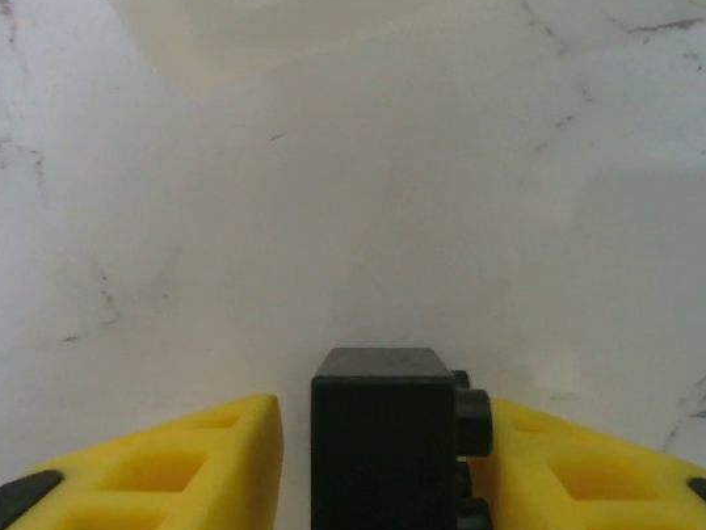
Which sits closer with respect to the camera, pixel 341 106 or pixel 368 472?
pixel 368 472

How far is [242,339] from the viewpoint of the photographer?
3.92 inches

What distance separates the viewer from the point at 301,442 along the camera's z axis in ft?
0.323

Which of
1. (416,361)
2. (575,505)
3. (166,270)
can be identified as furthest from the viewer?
(166,270)

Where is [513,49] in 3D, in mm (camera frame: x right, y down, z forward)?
(31, -42, 98)

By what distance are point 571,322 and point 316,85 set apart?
0.067 metres

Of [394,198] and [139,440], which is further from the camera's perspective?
[394,198]

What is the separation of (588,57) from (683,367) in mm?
62

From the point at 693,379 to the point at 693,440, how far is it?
1.1 centimetres

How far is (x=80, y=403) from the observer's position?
0.332ft

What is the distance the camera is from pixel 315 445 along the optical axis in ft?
0.222

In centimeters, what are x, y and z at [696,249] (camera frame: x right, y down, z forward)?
(6.5, -0.3, 9.5)

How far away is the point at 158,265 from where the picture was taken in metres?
0.101

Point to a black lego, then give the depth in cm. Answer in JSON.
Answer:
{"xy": [381, 475], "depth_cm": 6.7}

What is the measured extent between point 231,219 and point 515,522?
0.071m

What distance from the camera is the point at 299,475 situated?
9.8cm

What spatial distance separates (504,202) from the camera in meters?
0.097

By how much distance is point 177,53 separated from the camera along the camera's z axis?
0.102m
